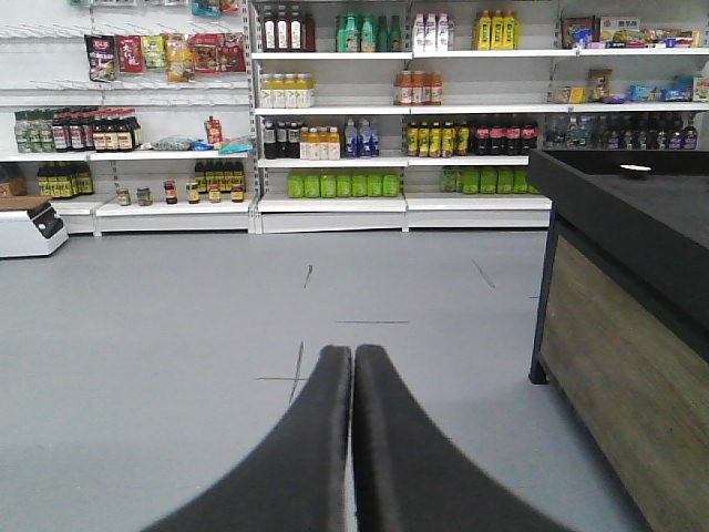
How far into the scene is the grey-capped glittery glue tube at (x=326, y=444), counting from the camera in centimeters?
Not in the image.
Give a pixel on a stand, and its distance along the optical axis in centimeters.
(x=620, y=311), 122 centimetres
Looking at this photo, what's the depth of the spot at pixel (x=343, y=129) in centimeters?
335
